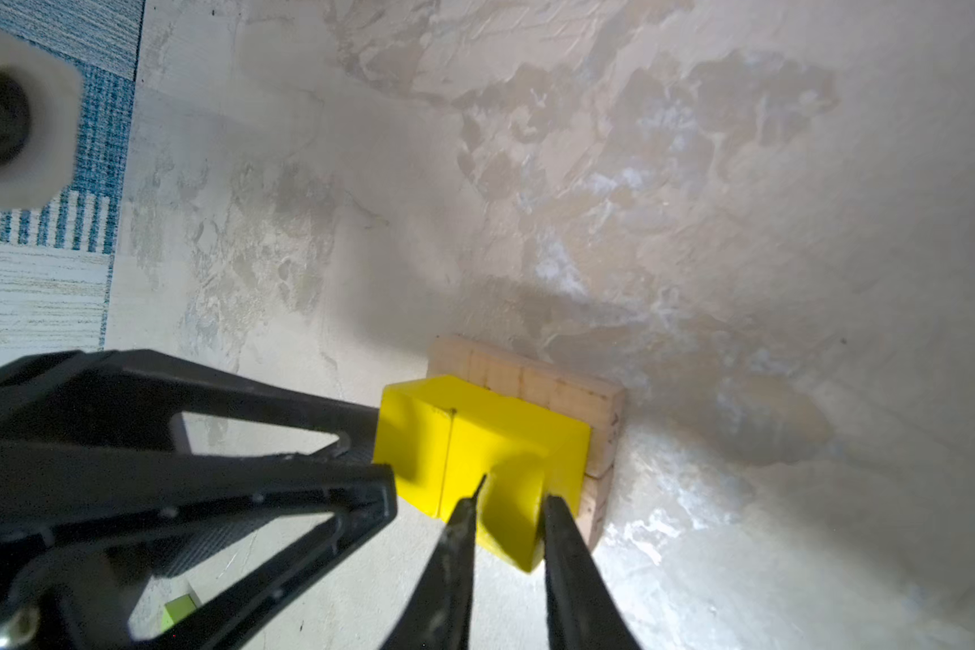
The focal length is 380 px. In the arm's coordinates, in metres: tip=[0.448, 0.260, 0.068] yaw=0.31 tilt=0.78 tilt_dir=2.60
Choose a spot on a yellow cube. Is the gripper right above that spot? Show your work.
Yellow cube: pixel (469, 431)
Going straight down, the gripper lands at: (511, 520)
Offset right in the image ~ -0.014 m
Offset up in the image ~ 0.019 m
Image right, in the arm's axes = (cos(yaw), sin(yaw)) = (cos(0.31), sin(0.31)) = (0.952, 0.305)
Image up, in the arm's axes = (-sin(yaw), cos(yaw)) = (-0.305, 0.952)
Move = offset right * image right + offset up * image up = -0.014 * (0.952, 0.305) + 0.019 * (-0.305, 0.952) = (-0.019, 0.014) m
Target = tip + move = (0.448, 0.260) + (-0.019, 0.014) = (0.429, 0.274) m
Length of the move = sqrt((-0.019)**2 + 0.014**2) = 0.024 m
Lined up (within 0.02 m)? 0.024 >= 0.02, so no
